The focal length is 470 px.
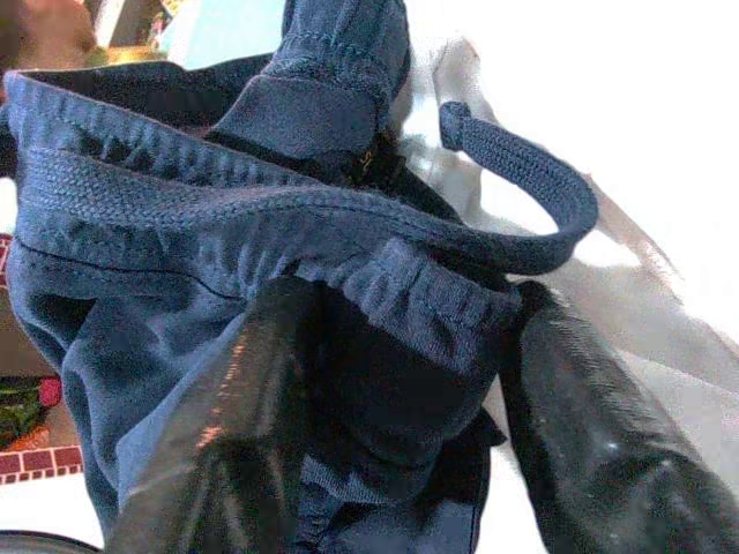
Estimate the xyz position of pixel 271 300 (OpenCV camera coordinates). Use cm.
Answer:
(-1.8, 0.4, 8.1)

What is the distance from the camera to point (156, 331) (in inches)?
4.43

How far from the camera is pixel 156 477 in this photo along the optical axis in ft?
0.185

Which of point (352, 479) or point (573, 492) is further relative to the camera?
point (352, 479)

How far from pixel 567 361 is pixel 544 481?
0.059 feet

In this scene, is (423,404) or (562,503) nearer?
(562,503)

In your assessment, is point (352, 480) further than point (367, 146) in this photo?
No

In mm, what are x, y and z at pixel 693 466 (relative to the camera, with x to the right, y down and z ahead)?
(37, 22, 54)

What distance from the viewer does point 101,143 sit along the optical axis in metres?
0.094

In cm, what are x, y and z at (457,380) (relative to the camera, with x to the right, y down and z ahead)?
(1.5, 1.8, 8.3)

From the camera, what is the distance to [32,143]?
0.095 metres

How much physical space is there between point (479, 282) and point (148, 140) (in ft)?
0.234

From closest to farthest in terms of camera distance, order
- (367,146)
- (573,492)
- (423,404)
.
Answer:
(573,492)
(423,404)
(367,146)

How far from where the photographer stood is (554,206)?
9.3 cm

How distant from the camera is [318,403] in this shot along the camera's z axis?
0.090 meters

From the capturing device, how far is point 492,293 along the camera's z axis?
75mm

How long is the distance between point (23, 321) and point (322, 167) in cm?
8.7

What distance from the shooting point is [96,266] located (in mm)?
98

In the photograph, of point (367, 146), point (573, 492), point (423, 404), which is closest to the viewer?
point (573, 492)

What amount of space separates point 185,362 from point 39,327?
0.040 meters

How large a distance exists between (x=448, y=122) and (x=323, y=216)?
4.5 cm

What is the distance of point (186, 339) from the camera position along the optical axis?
0.113 metres

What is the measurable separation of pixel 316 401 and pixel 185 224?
0.138 ft
